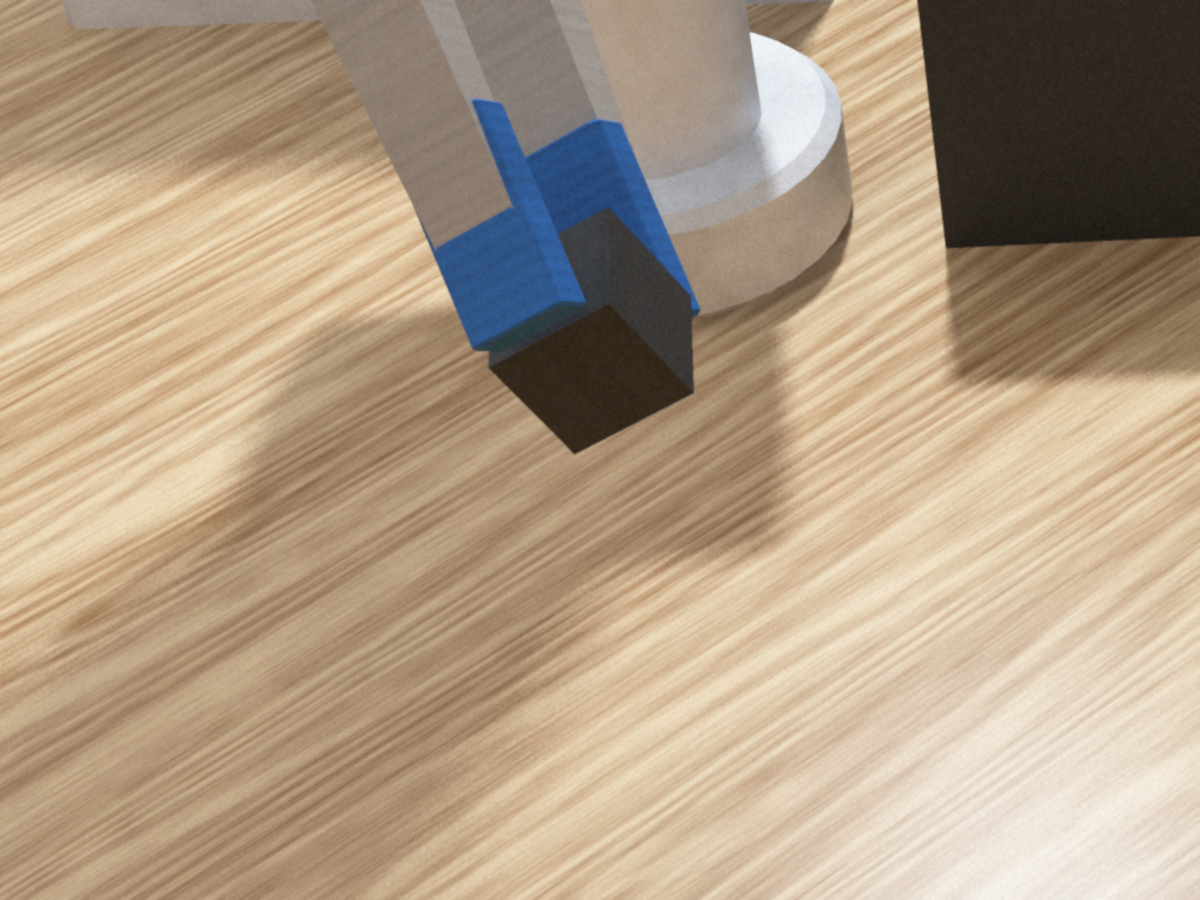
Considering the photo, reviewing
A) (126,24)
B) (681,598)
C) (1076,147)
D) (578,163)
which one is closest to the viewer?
(578,163)

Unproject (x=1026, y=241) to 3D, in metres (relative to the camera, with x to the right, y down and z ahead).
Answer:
(0.114, -0.056, 0.965)

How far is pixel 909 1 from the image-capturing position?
107.2 cm

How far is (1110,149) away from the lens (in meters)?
0.94

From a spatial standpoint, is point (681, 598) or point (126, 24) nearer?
point (681, 598)

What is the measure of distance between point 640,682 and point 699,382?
11.6 centimetres

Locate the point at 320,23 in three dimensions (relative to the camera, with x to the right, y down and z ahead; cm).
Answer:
(-8.7, -13.2, 111.5)

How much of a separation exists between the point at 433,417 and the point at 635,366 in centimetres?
40.2

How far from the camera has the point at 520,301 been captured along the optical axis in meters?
0.53

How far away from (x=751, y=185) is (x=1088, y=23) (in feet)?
0.32

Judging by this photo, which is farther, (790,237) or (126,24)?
(126,24)

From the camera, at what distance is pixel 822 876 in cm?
79.1

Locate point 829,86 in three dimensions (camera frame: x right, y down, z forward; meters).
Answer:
(0.063, -0.099, 0.981)

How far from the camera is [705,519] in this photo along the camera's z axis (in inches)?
35.24

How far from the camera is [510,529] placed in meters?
0.90

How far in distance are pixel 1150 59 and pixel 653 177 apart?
0.13m

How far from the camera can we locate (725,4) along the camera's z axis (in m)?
0.94

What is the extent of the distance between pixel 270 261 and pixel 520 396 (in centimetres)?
47.3

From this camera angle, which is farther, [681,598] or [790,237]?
[790,237]

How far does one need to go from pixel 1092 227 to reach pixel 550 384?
43.6cm

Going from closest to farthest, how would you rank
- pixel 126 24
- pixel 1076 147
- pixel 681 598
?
pixel 681 598 → pixel 1076 147 → pixel 126 24

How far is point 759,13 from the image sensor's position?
3.542ft

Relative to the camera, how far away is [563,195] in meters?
0.58
